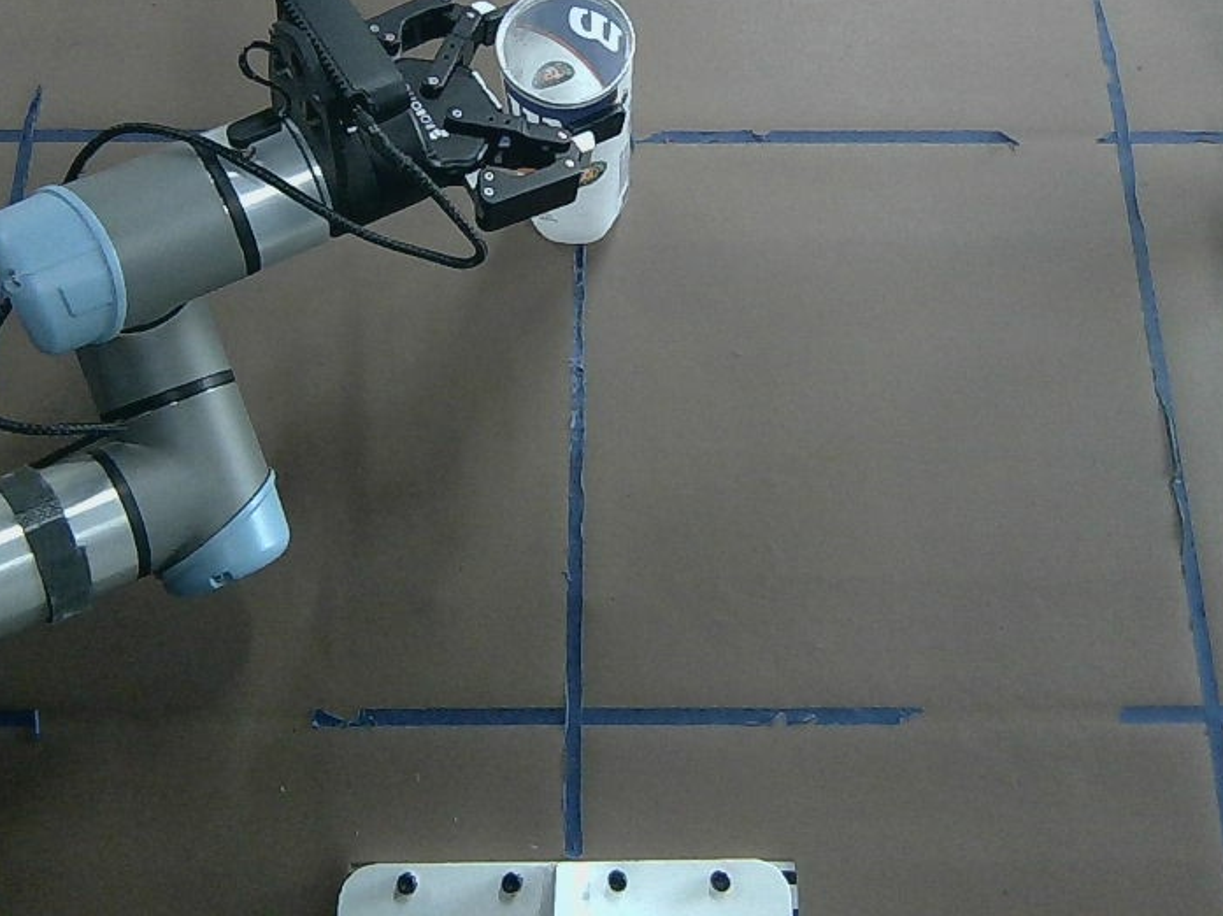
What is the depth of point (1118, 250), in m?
0.87
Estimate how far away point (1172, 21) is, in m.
0.94
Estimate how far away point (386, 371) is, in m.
0.83
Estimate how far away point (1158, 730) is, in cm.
75.8
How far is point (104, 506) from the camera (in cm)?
63.4
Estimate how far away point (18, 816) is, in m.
0.73
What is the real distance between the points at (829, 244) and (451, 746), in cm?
41.7
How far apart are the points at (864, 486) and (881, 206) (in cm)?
20.7
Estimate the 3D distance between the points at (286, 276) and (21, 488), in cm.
26.5
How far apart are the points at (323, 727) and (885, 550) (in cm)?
37.0
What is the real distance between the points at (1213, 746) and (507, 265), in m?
0.55
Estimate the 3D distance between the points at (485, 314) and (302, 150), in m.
0.27
